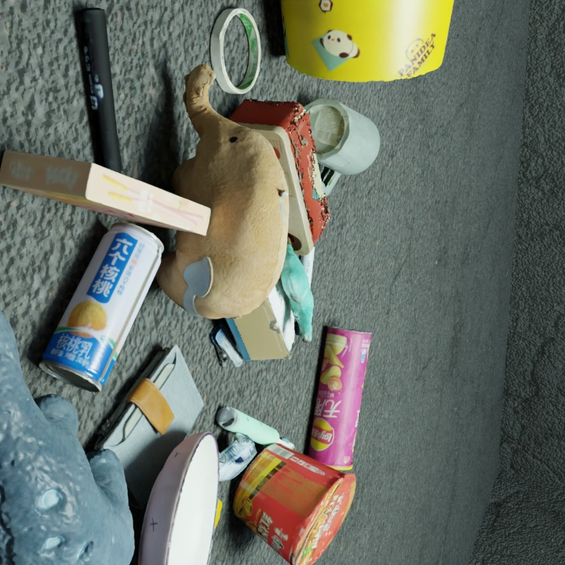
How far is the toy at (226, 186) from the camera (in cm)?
64.7
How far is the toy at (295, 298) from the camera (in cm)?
80.4
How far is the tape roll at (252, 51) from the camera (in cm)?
75.3
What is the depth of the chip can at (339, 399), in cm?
110.2
